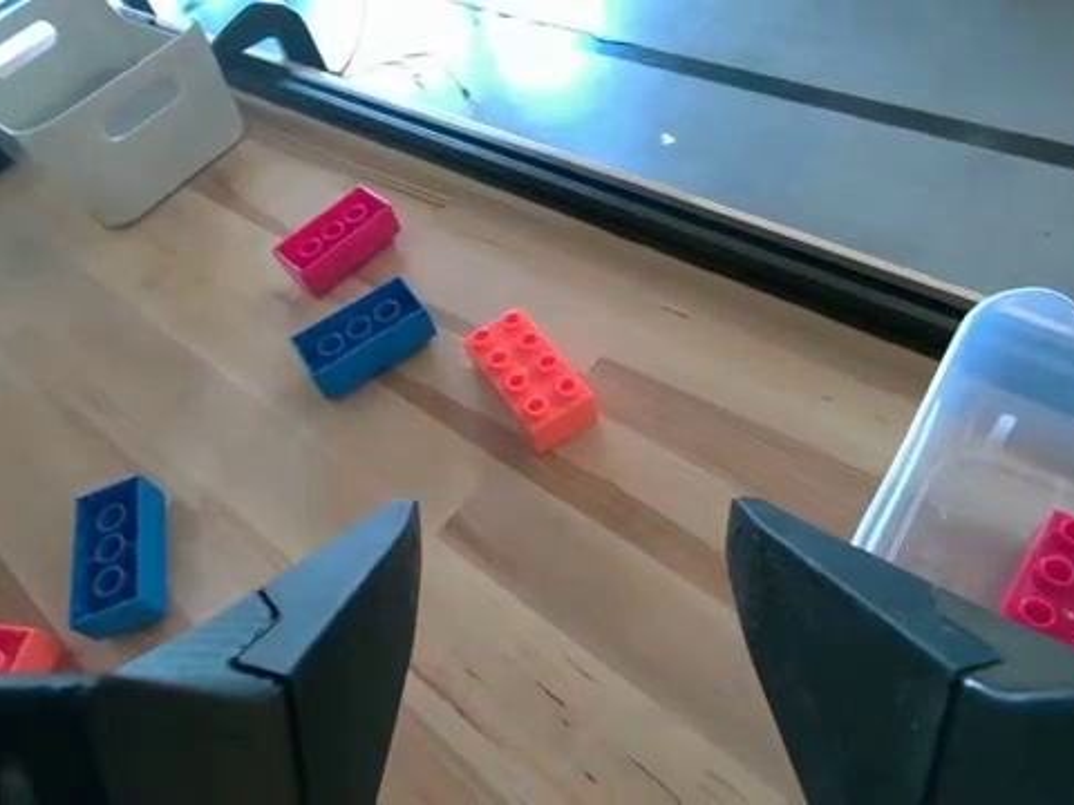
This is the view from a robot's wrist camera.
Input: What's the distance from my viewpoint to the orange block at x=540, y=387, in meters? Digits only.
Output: 0.317
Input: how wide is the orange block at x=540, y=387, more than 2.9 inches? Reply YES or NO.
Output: NO.
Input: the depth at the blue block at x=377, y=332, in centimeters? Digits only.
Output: 36.3
